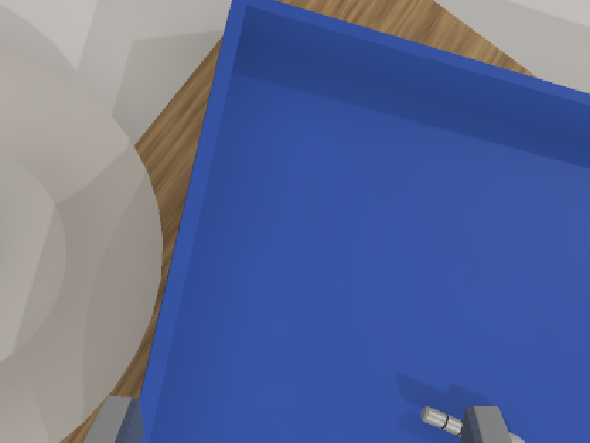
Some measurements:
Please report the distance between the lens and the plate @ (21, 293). about 25.3cm
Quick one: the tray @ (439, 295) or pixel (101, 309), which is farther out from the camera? the tray @ (439, 295)
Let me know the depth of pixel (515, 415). about 28.9cm
